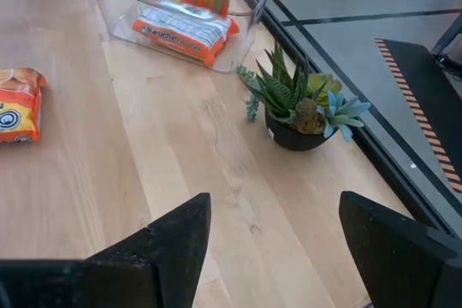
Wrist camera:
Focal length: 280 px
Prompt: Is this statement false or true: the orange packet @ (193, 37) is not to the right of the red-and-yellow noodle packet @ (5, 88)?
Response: False.

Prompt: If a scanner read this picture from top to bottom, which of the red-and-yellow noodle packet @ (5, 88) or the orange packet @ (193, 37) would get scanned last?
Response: The red-and-yellow noodle packet.

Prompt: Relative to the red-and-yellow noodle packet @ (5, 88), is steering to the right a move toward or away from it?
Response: Away from.

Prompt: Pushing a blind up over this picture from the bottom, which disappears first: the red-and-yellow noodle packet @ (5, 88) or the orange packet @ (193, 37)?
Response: The red-and-yellow noodle packet.

